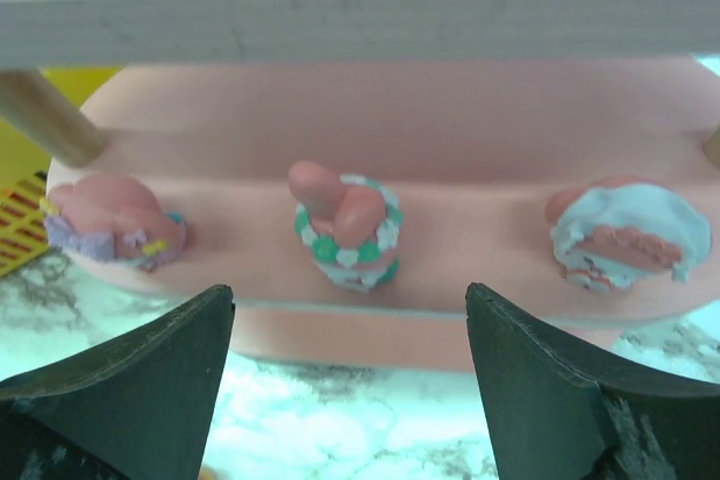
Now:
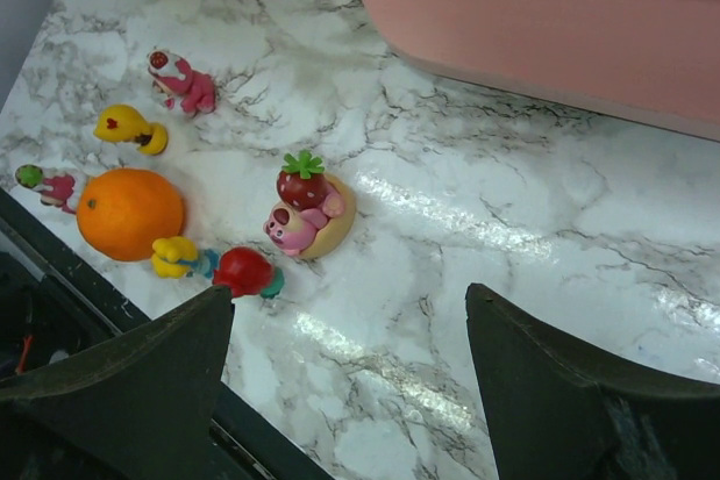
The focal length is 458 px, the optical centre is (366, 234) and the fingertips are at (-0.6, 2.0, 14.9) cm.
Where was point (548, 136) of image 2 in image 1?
[348, 386]
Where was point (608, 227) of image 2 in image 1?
[404, 442]
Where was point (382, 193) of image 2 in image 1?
[237, 464]
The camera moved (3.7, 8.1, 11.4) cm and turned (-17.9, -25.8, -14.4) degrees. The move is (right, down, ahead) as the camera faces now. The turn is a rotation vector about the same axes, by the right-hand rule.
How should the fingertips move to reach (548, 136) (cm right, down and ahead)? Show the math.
Match in image 1: (348, 386)
Lens distortion: small
Without the rotation = (348, 386) rotated by (17.9, 25.8, 14.4) degrees = (539, 260)
Shift in y = 260 − 136 = 124 px
Pixels from centre = 260 − 234 = 26 px
Depth = (focal length × move down − pixels from centre × move ahead) / shift = (458 × 8.1 − 26 × 11.4) / 124 = (3709.8 − 296.4) / 124 = 3413.4 / 124 = 27.5 cm
Right of the camera = (x − centre x) × depth / focal length = (548 − 366) × 27.5 / 458 = 10.9 cm
Down from the camera = (y − centre y) × depth / focal length = (136 − 234) × 27.5 / 458 = -5.9 cm
From the fingertips = (right, down, depth) − fingertips = (10.9, -5.9, 27.5) − (-0.6, 2.0, 14.9) = (11.5, -7.9, 12.6) cm
If I closed now, would that point be between the fingertips? no
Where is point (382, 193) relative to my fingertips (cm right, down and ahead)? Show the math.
Match in image 1: (237, 464)
Lens distortion: small
Without the rotation = (237, 464) rotated by (17.9, 25.8, 14.4) degrees = (419, 290)
Shift in y = 290 − 193 = 97 px
Pixels from centre = 290 − 234 = 56 px
Depth = (focal length × move down − pixels from centre × move ahead) / shift = (458 × 8.1 − 56 × 11.4) / 97 = (3709.8 − 638.4) / 97 = 3071.4 / 97 = 31.7 cm
Right of the camera = (x − centre x) × depth / focal length = (382 − 366) × 31.7 / 458 = 1.1 cm
Down from the camera = (y − centre y) × depth / focal length = (193 − 234) × 31.7 / 458 = -2.8 cm
From the fingertips = (right, down, depth) − fingertips = (1.1, -2.8, 31.7) − (-0.6, 2.0, 14.9) = (1.7, -4.8, 16.8) cm
If I closed now, would that point be between the fingertips? no
